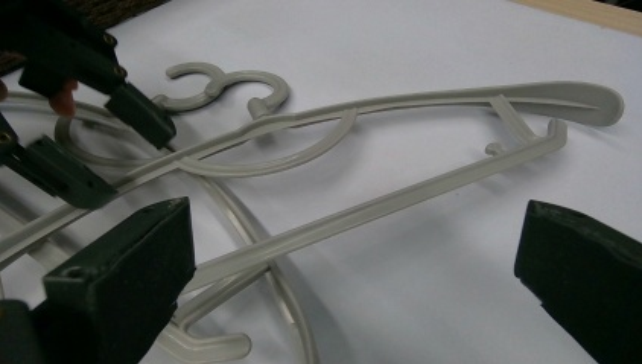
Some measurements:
Operator: Where along the depth axis is pixel (29, 122), counting from the camera (millimeters)? No need to be exact.
Robot: ~268 millimetres
Operator: Of pixel (346, 329) and pixel (47, 201), which lies nearer to the camera?
Robot: pixel (346, 329)
Operator: Is distance camera to pixel (285, 267) smaller than 400 millimetres? Reply YES or NO.
Robot: YES
Operator: Quick check: how far is pixel (285, 267) from pixel (346, 329) (millimeters)? No need to be exact.
Robot: ~46 millimetres
